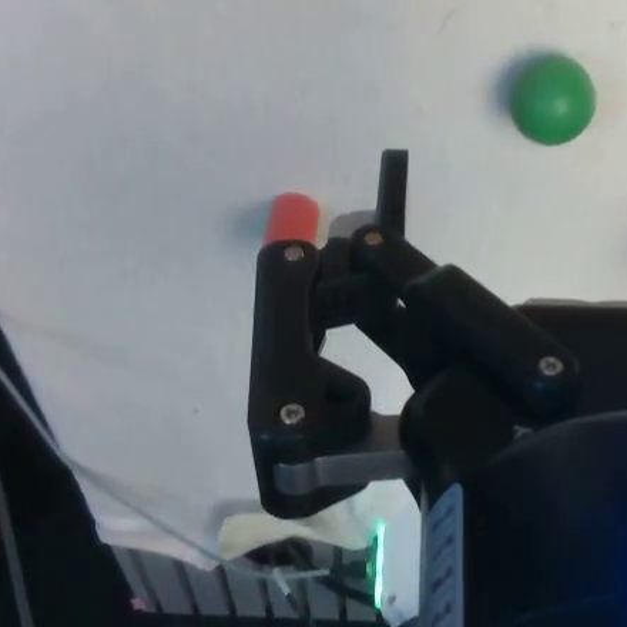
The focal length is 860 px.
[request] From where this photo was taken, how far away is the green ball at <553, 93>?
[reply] 419 millimetres
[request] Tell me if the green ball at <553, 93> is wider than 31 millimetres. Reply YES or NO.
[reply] YES
